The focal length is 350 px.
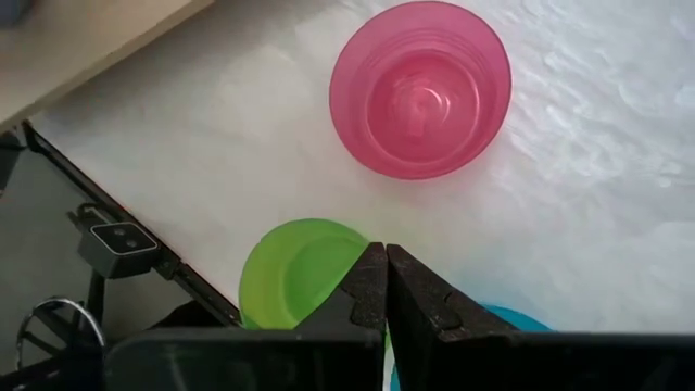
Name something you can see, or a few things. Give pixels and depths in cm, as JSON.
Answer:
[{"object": "lime green bowl", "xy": [290, 269], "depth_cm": 30.4}, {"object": "cyan bowl", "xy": [525, 319], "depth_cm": 25.9}]

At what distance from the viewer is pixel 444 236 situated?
280 mm

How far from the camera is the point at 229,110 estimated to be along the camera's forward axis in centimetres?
33.4

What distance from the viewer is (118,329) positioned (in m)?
1.457

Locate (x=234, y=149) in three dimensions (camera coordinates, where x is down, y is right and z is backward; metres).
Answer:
(-0.047, -0.112, -0.332)

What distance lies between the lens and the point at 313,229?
0.306 m

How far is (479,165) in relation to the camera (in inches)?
10.79

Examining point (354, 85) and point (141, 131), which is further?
point (141, 131)

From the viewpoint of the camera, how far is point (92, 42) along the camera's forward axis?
0.317 metres

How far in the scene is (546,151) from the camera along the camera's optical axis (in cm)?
26.2

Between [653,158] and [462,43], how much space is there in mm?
158

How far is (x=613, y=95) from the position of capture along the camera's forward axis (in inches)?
9.87

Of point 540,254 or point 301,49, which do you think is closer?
point 540,254

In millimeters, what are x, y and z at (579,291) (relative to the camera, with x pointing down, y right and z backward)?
(68, 167, -254)

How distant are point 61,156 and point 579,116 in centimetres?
52.0

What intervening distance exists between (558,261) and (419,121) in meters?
0.150

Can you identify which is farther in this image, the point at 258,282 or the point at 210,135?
the point at 210,135

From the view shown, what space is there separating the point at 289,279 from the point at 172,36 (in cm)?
27.4
